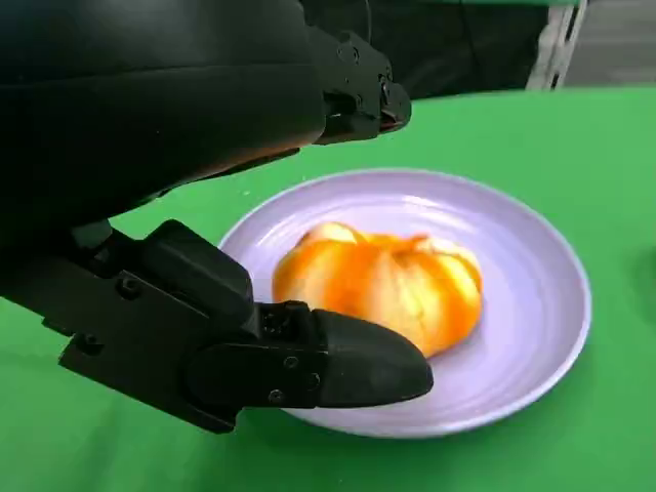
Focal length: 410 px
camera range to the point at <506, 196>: 26.3 centimetres
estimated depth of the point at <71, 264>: 7.4 centimetres
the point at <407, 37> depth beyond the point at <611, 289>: 57.7 centimetres
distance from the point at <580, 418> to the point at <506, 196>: 14.1 centimetres
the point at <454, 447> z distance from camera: 16.6 centimetres
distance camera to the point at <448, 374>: 18.6 centimetres
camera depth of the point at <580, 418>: 17.2 centimetres
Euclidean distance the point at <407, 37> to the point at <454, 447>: 82.3 centimetres
